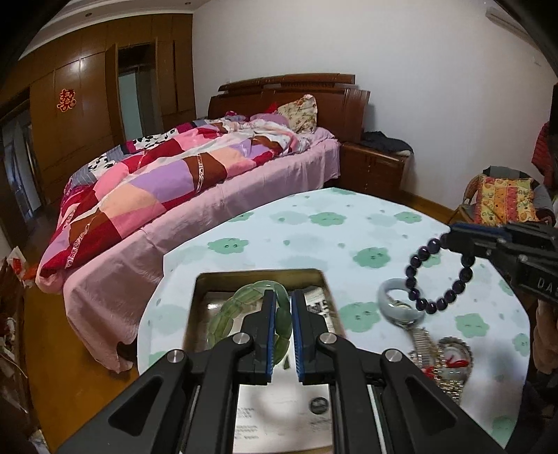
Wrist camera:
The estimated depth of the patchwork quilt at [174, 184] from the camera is 755 mm.
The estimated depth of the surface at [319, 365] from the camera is 68 mm.
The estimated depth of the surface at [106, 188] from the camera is 697 mm.
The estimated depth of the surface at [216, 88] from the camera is 2384 mm.
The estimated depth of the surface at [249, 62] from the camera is 1881 mm.
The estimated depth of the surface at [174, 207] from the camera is 751 mm.
